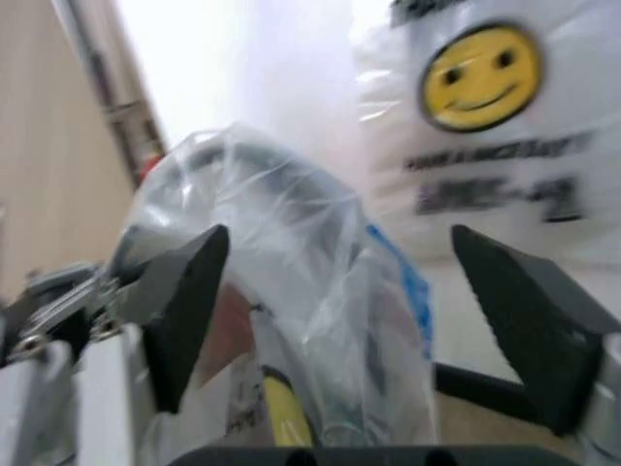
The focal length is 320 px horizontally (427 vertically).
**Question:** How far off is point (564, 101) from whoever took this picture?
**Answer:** 32.2 centimetres

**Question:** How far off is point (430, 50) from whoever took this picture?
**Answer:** 37.6 centimetres

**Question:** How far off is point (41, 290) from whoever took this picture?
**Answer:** 23.3 centimetres

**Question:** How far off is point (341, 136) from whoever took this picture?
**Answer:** 52.0 centimetres

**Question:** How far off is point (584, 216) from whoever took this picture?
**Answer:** 34.7 centimetres

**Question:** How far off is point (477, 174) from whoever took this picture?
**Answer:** 39.8 centimetres

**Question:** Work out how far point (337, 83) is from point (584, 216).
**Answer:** 34.0 centimetres

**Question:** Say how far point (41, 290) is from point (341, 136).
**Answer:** 41.3 centimetres

